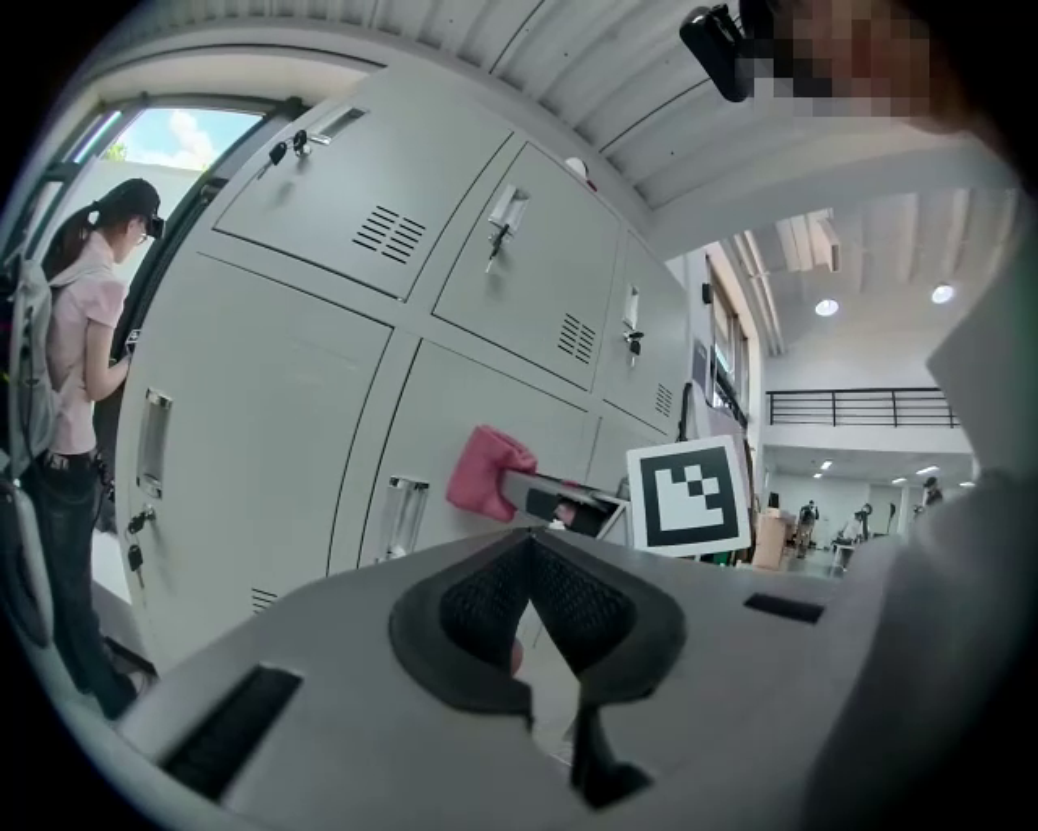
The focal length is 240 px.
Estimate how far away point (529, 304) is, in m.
0.32
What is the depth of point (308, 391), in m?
0.19
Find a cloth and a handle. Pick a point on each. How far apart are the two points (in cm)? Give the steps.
Cloth: pixel (474, 489), depth ~ 21.1 cm
Handle: pixel (406, 503), depth ~ 23.8 cm
Gap in the image plane ~ 8.6 cm
Depth gap = 23.8 - 21.1 = 2.7 cm
Distance = sqrt(gap in the image plane**2 + depth gap**2) = sqrt(8.6**2 + 2.7**2) = 9.0 cm
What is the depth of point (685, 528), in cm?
10.9
